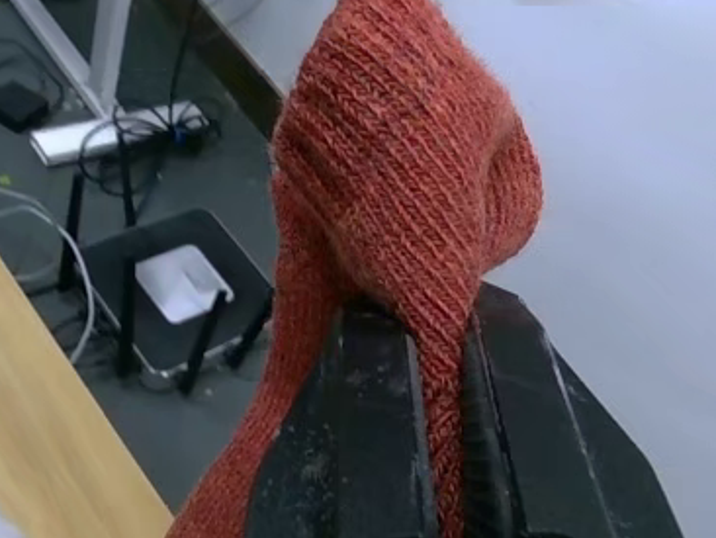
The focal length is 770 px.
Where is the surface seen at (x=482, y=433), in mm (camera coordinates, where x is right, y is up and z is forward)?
(11, -15, 69)

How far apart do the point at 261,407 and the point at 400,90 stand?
0.138ft

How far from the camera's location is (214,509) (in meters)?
0.10

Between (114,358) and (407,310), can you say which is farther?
(114,358)

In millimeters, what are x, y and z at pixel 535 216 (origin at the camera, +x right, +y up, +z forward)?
(24, 7, 105)

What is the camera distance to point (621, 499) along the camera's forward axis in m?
0.06

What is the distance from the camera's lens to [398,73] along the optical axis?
81 millimetres

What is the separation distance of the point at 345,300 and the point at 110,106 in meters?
1.28

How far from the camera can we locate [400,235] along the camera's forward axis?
7.9cm

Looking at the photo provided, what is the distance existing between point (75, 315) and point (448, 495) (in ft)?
3.28

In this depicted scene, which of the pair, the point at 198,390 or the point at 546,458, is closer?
the point at 546,458

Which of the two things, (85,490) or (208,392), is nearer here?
(85,490)

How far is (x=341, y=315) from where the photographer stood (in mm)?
81

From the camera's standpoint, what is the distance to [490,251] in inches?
3.71

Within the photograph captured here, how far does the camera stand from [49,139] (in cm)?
116.6

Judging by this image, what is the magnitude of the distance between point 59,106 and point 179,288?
1.433ft

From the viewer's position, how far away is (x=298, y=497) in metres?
0.06

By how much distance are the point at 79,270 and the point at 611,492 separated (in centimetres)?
102.0

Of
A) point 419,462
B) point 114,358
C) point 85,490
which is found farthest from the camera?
point 114,358

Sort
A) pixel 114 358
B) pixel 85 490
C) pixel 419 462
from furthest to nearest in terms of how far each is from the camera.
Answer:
pixel 114 358 → pixel 85 490 → pixel 419 462

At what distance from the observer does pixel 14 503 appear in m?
0.23

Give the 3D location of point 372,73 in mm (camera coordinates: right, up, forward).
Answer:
(2, 21, 80)

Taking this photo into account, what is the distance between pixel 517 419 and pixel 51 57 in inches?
55.27
